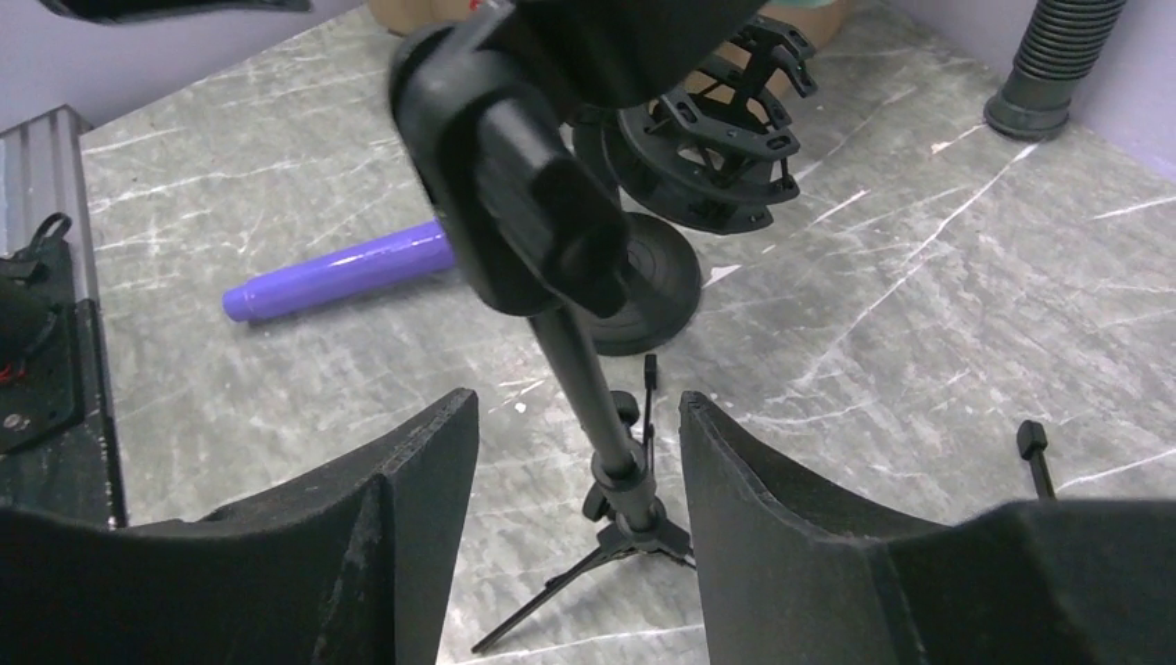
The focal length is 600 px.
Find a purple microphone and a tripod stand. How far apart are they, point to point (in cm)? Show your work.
Purple microphone: pixel (405, 255), depth: about 42.2 cm
Tripod stand: pixel (495, 75), depth: about 6.3 cm
Gap across the image: about 12.7 cm
Depth gap = 42.2 - 6.3 = 35.9 cm
Distance = sqrt(gap across the image^2 + depth gap^2) = sqrt(12.7^2 + 35.9^2) = 38.1 cm
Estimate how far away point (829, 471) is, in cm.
34.0
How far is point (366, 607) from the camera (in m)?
0.08
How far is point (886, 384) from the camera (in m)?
0.36
